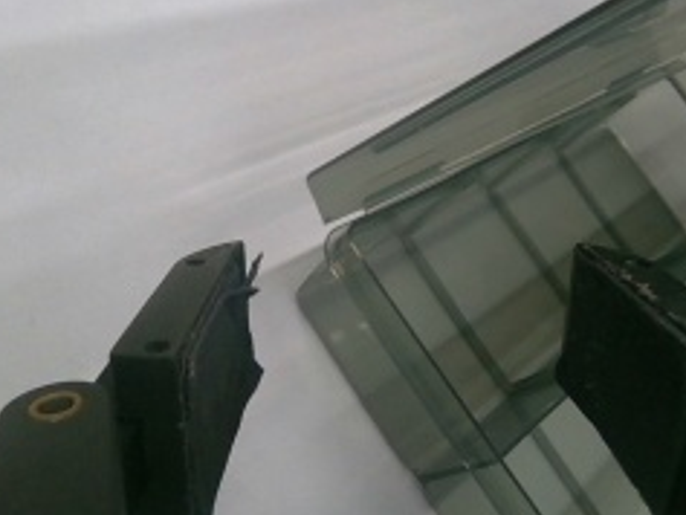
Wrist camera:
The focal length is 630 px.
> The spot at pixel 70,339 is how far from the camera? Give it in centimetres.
~15.4 centimetres
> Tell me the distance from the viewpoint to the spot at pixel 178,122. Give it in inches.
~7.7 inches
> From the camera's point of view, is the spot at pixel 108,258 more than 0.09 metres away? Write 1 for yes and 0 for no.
1
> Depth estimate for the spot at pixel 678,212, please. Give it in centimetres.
~28.3 centimetres
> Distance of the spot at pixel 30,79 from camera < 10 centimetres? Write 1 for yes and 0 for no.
0
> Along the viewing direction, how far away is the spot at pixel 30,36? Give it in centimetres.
~18.7 centimetres
